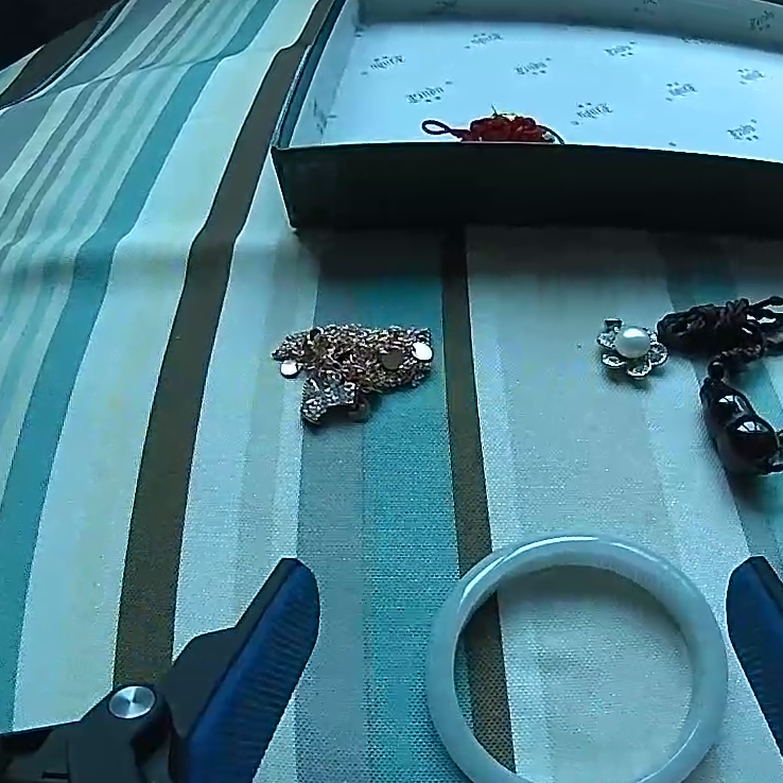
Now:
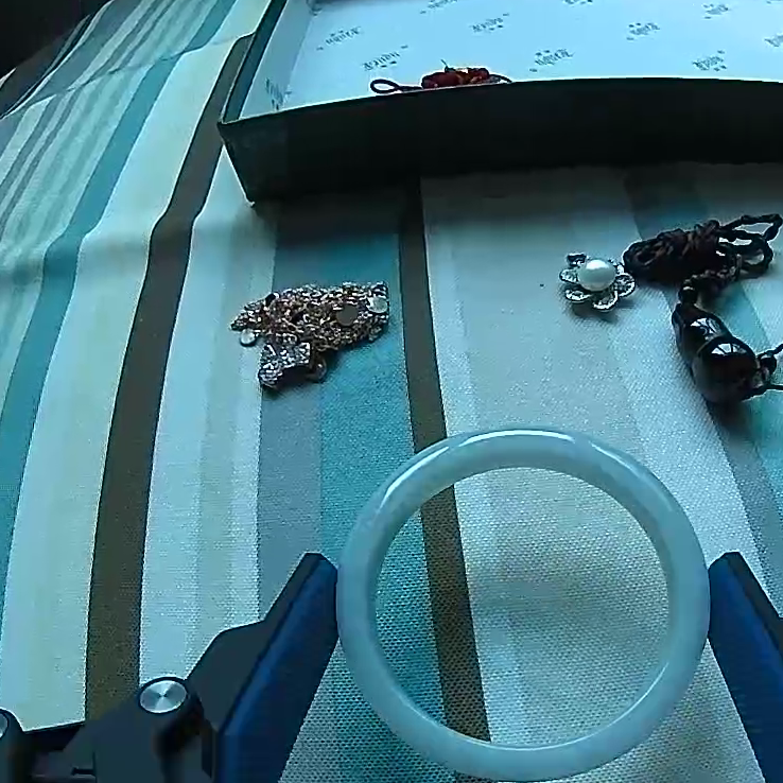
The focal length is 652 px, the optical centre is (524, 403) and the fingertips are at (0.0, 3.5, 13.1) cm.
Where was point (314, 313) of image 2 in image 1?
[361, 354]
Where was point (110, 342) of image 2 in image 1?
[145, 355]
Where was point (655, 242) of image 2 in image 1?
[688, 315]
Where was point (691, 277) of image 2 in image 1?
[721, 353]
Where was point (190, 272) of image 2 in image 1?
[230, 293]
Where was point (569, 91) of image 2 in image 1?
[613, 158]
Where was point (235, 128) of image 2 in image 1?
[287, 156]
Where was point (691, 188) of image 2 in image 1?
[722, 261]
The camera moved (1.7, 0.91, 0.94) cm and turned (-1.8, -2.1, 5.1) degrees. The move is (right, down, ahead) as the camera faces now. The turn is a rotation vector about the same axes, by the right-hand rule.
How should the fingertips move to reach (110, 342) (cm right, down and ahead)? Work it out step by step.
Match in image 1: (145, 355)
Lens distortion: too large to triangulate
Depth ≈ 17.9 cm
Right of the camera ≈ -13.3 cm
Down from the camera ≈ -2.0 cm
From the fingertips = (right, down, depth) − fingertips = (-13.3, -2.0, 17.9) − (0.0, 3.5, 13.1) = (-13.3, -5.5, 4.8) cm
If I closed now, would that point be between the fingertips? no
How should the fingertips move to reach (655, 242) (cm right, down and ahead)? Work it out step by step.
Match in image 1: (688, 315)
Lens distortion: small
With the camera's turn undone = (688, 315) rotated by (1.8, 2.1, -5.1) degrees = (705, 278)
Parallax in x = 705 − 655 = 50 px
Pixels from centre = 705 − 524 = 181 px
Depth = (focal length × move right − pixels from centre × move ahead) / parallax = (652 × 1.7 − 181 × 0.94) / 50 = (1108.4 − 170.14) / 50 = 938.26 / 50 = 18.8 cm
Right of the camera ≈ 3.9 cm
Down from the camera ≈ -4.8 cm
From the fingertips = (right, down, depth) − fingertips = (3.9, -4.8, 18.8) − (0.0, 3.5, 13.1) = (3.9, -8.3, 5.7) cm
If I closed now, would that point be between the fingertips? no
